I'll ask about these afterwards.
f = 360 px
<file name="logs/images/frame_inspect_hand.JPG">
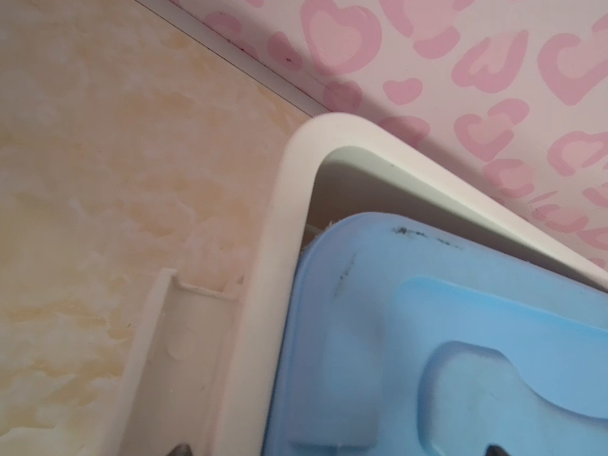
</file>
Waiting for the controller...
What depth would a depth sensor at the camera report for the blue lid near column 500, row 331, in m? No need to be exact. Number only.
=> 0.13
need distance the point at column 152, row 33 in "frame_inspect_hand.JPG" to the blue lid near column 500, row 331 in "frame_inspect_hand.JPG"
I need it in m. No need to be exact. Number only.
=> 0.32
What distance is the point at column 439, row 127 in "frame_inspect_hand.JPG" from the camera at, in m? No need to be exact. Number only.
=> 0.38
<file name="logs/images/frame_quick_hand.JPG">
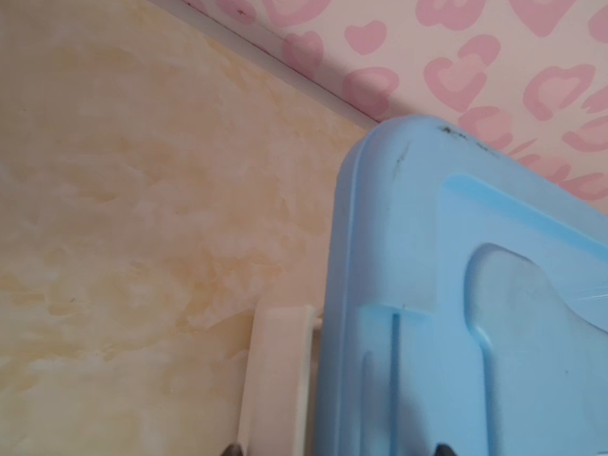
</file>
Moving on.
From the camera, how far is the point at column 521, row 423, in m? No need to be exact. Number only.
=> 0.11
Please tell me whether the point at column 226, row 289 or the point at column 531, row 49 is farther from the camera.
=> point at column 531, row 49
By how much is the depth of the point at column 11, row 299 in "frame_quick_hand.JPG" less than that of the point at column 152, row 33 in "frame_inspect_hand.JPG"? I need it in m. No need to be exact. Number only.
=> 0.10
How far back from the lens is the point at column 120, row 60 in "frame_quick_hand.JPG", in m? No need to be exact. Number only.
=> 0.28
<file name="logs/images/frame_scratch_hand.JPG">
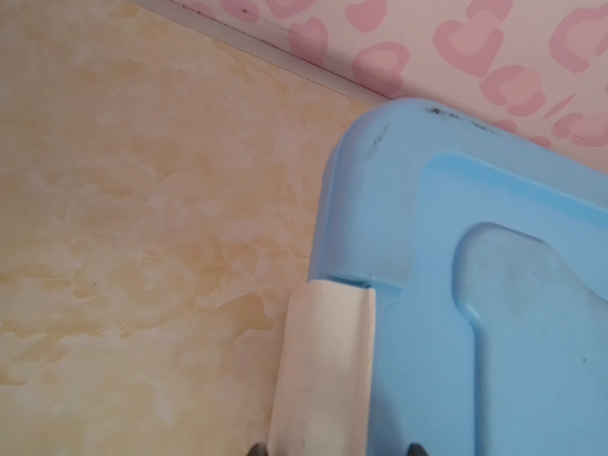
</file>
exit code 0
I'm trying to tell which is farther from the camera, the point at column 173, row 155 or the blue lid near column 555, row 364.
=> point at column 173, row 155
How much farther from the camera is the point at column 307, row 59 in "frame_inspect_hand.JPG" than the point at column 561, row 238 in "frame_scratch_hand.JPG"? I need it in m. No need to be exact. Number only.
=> 0.21
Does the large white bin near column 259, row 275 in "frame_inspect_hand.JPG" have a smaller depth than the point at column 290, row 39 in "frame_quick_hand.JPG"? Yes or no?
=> Yes.
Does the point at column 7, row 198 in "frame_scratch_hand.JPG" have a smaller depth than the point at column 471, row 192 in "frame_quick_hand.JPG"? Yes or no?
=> No.
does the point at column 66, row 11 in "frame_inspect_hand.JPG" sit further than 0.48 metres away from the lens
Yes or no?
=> No.
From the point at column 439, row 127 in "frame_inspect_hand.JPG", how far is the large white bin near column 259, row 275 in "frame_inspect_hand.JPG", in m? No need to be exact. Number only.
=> 0.34
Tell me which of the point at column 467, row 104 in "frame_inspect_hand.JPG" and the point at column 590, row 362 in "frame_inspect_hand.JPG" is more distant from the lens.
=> point at column 467, row 104 in "frame_inspect_hand.JPG"
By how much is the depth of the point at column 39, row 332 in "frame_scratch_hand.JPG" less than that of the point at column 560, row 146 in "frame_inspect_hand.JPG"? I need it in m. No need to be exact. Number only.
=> 0.12
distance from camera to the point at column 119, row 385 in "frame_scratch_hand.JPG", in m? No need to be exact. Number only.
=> 0.23
